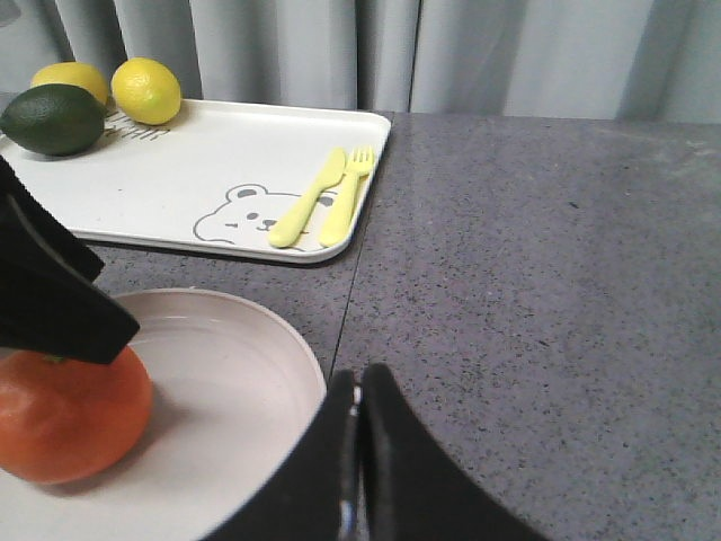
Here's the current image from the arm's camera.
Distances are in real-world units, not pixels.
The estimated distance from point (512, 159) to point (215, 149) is 29.0 cm.
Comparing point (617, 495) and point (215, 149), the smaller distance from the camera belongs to point (617, 495).
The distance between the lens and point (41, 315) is 20.8 cm.
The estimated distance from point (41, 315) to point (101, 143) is 40.5 cm.
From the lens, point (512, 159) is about 53.7 cm away.
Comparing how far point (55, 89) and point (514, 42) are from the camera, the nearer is point (55, 89).
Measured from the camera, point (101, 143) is 56.3 cm away.
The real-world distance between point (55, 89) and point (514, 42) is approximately 47.3 cm.
